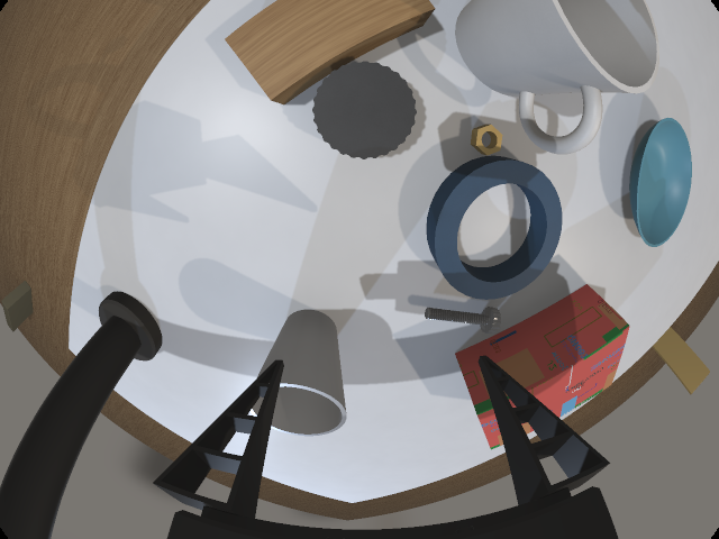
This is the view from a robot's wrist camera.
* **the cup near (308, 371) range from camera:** 16.3 cm
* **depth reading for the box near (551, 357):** 19.4 cm
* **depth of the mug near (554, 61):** 7.3 cm
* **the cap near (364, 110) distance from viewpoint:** 13.4 cm
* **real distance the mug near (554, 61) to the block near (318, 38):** 11.7 cm
